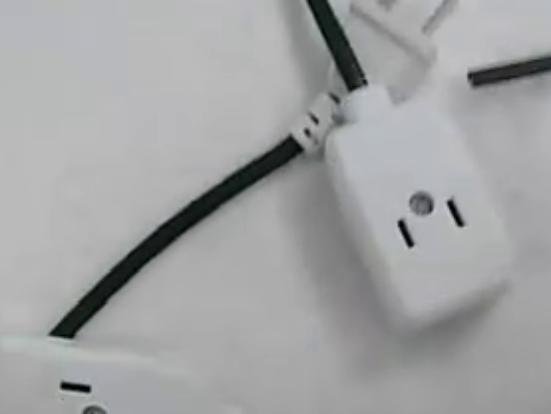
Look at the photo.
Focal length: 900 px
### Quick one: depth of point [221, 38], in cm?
20.3 centimeters

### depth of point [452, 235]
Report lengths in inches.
7.3 inches

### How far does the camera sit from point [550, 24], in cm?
20.2 centimeters

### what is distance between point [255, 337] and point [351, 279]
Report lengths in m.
0.024 meters

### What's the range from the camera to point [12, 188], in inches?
8.0 inches

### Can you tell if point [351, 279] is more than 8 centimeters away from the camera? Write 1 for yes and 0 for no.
1

